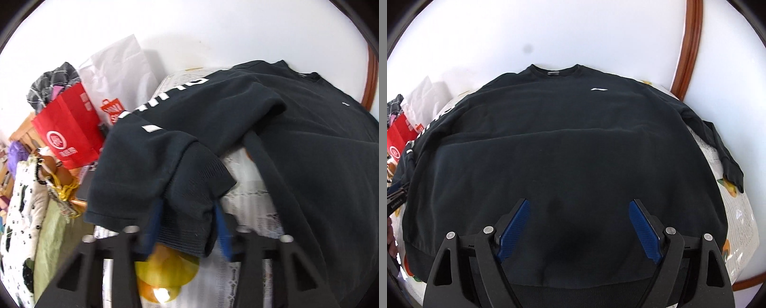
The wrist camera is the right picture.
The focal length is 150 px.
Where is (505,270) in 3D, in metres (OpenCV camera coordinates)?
(-0.072, 0.105, 0.098)

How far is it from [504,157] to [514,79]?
13.39 inches

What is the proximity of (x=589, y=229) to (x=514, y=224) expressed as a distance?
2.95 inches

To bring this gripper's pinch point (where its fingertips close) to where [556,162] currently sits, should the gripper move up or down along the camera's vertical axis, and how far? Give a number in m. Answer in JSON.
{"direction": "up", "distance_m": 0.035}

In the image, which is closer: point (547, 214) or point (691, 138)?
point (547, 214)

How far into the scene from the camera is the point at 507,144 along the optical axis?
0.604ft

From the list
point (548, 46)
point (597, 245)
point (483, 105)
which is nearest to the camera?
point (597, 245)

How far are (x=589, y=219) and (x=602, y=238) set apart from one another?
0.02 m

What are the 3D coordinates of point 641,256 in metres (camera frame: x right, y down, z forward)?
(0.062, 0.095, 0.114)

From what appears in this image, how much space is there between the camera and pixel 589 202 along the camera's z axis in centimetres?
14.6

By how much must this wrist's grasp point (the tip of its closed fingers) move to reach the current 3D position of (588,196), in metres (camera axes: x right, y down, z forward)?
(0.008, 0.001, 0.020)

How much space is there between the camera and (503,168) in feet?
0.54

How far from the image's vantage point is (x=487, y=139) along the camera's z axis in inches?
8.65

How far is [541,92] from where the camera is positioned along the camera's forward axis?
32.8 cm

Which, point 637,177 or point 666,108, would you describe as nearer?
point 637,177

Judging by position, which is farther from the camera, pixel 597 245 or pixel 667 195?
pixel 667 195

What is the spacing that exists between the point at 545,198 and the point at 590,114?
0.618 feet

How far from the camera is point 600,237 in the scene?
0.414 feet

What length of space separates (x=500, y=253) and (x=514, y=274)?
76 mm

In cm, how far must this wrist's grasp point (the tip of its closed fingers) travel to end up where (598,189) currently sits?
3.3

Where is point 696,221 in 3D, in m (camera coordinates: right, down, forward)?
(0.145, 0.074, 0.127)

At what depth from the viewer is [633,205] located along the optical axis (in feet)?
0.34

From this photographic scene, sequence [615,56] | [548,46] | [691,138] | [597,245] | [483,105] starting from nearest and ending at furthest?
[597,245] → [691,138] → [483,105] → [548,46] → [615,56]

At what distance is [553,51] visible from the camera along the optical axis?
0.39 meters

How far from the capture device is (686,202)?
0.14 m

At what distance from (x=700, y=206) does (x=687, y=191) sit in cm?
3.1

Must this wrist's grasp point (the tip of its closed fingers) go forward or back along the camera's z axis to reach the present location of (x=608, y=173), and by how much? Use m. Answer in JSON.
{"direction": "forward", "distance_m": 0.038}
